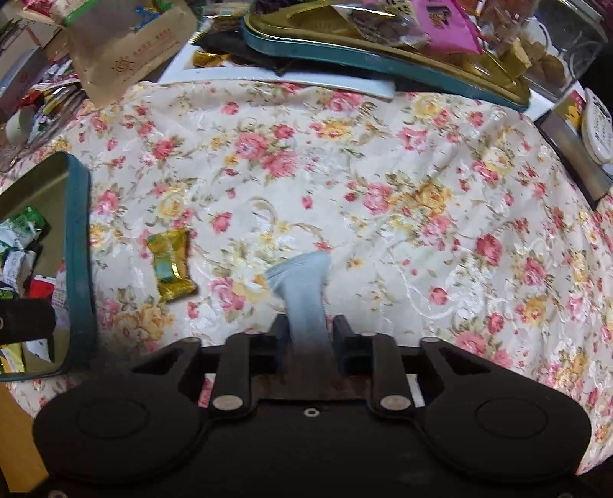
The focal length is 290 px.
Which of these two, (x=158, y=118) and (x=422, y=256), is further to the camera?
(x=158, y=118)

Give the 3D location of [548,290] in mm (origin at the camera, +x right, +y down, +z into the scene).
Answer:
(194, 32, 176)

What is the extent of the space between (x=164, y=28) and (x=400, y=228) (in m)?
0.31

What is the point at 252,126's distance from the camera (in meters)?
0.21

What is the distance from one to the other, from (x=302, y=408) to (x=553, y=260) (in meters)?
0.25

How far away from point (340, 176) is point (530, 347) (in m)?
0.20

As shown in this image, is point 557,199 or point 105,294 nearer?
point 105,294

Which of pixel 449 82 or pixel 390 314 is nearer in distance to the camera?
pixel 390 314

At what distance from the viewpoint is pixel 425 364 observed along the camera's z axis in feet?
0.25

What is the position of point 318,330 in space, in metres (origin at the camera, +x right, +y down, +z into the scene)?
(0.002, 0.042, 0.149)

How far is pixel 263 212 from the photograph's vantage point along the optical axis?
19.1 centimetres

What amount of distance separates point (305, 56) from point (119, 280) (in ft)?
0.74

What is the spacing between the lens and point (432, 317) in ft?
0.57

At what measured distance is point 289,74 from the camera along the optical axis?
20.7 centimetres

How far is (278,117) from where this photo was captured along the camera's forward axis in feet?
0.71

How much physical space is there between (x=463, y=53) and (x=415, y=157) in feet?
0.42

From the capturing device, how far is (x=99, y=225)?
0.19 meters

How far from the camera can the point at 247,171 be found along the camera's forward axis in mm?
200

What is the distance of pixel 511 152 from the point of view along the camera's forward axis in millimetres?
203

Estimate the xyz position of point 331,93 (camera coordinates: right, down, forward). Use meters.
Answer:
(0.015, -0.130, 0.210)

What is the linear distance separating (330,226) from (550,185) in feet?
0.70
